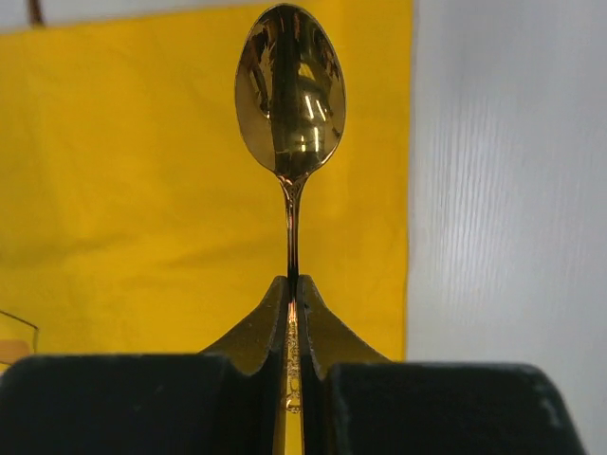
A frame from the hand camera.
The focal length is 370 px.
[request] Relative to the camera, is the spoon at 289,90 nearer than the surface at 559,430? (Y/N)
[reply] N.
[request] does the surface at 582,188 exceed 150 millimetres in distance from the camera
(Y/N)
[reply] Y.
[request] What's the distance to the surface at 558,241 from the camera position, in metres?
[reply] 0.232
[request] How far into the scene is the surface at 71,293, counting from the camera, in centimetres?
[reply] 31.2
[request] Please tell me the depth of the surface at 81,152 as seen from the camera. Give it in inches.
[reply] 10.5
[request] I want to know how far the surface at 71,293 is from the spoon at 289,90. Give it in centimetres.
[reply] 28.9
